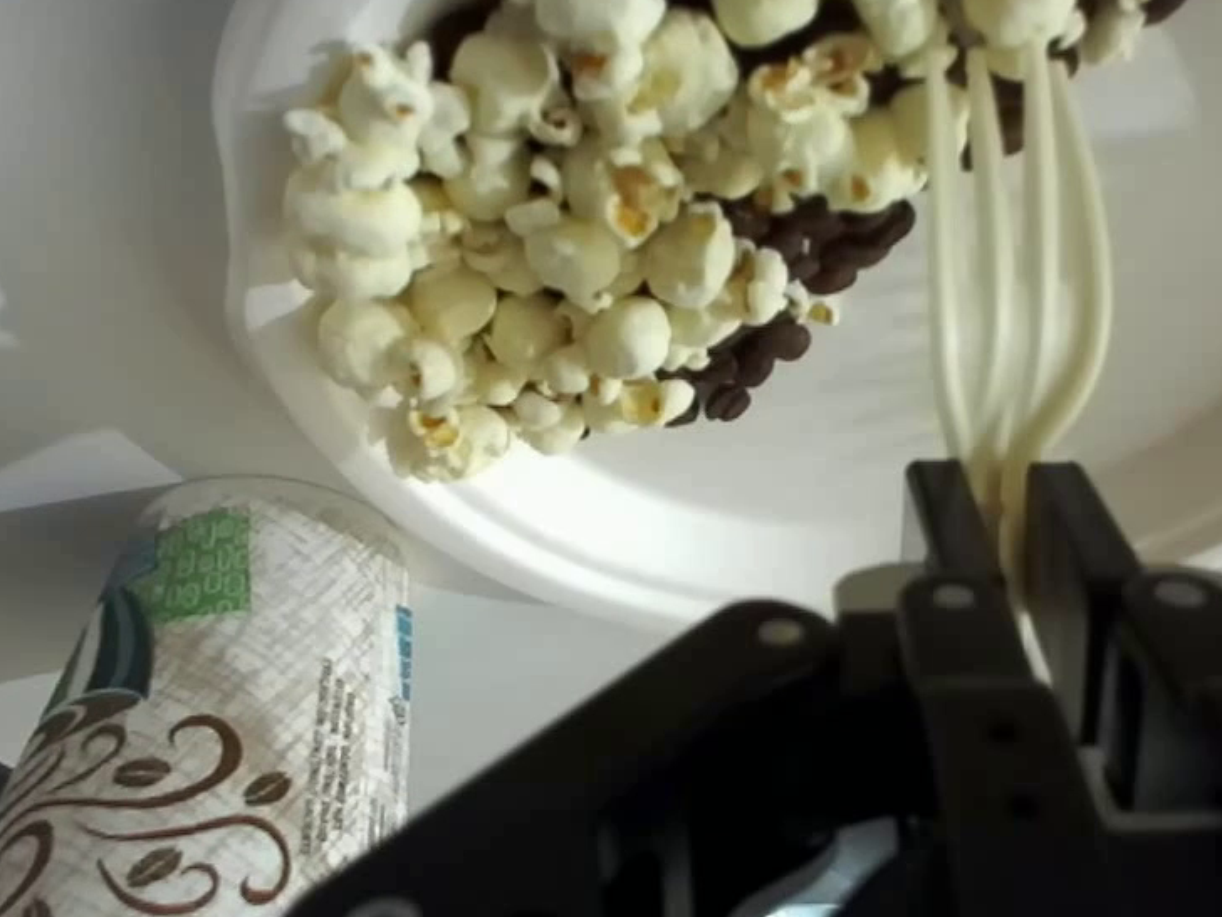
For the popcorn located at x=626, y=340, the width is 1.3 centimetres.
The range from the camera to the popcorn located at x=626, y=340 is 19.3 centimetres.
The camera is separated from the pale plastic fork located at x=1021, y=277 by 17.0 centimetres.
